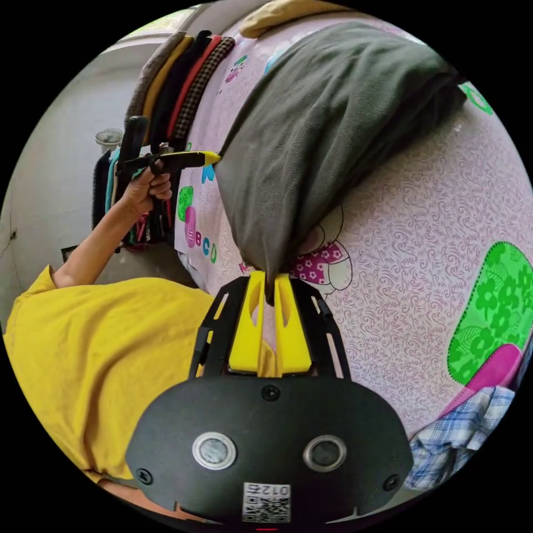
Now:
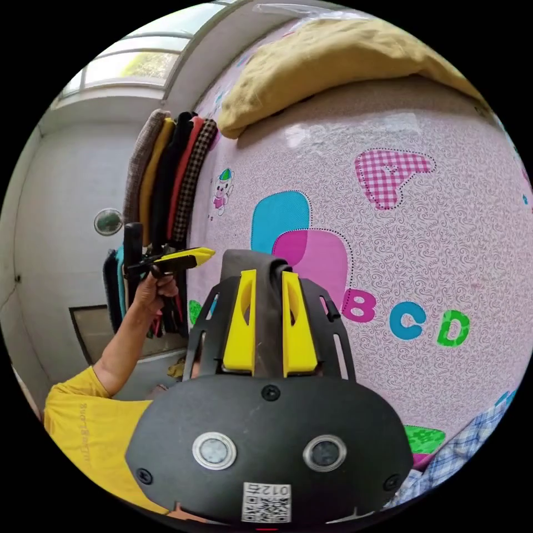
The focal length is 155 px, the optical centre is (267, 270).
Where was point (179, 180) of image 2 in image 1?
[189, 80]
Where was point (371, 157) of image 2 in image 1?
out of view
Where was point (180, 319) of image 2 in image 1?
[168, 224]
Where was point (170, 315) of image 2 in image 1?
[157, 219]
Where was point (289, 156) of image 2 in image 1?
out of view
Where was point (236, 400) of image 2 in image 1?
on the gripper
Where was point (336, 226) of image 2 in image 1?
out of view
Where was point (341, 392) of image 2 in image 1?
on the gripper
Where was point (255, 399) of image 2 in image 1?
on the gripper
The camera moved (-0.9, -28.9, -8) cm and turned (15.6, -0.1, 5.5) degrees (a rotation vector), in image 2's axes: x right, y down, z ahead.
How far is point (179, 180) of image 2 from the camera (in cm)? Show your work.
Same point in image 1: (189, 80)
Lens distortion: too large to triangulate
Depth ≈ 60.0 cm
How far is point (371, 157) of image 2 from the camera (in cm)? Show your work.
Same point in image 1: out of view, so can't triangulate
Depth ≈ 15.8 cm
